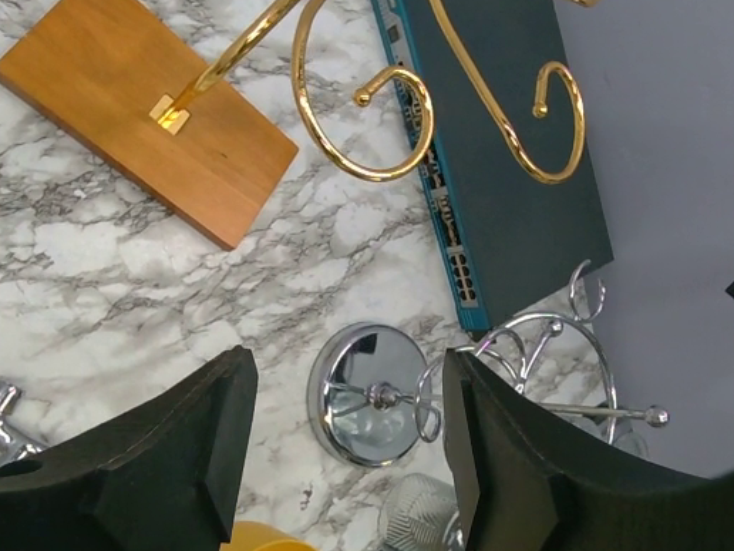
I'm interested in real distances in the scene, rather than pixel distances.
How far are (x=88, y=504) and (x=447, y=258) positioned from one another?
0.603 m

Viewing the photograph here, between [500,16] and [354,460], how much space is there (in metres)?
0.551

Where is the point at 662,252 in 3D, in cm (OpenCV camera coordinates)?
(40.7, -3.1, 76.0)

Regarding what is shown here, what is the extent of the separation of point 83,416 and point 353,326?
0.256m

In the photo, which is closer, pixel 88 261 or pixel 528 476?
pixel 528 476

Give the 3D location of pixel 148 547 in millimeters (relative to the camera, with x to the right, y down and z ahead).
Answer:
(-31, 39, 79)

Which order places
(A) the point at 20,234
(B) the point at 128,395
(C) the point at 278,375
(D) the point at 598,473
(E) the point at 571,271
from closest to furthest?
(D) the point at 598,473 → (A) the point at 20,234 → (B) the point at 128,395 → (C) the point at 278,375 → (E) the point at 571,271

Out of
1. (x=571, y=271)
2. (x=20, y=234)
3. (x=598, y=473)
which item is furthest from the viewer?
(x=571, y=271)

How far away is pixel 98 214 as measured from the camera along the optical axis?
440 millimetres

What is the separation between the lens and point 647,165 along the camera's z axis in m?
0.751

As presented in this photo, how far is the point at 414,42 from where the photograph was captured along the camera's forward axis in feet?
1.974

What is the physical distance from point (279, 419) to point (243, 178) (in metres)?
0.221

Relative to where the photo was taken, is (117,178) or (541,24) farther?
(541,24)

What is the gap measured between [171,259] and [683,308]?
2.170 feet

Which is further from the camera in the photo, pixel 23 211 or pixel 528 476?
pixel 23 211

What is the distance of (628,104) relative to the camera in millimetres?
757

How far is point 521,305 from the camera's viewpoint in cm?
66.9

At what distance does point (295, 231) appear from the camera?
54.4 centimetres

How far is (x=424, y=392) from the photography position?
592 millimetres

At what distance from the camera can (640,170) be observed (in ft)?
2.492

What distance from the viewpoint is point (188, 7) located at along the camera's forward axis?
1.644 ft

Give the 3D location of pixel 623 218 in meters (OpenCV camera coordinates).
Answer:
(0.367, -0.081, 0.792)

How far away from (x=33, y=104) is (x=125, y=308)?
0.164 meters
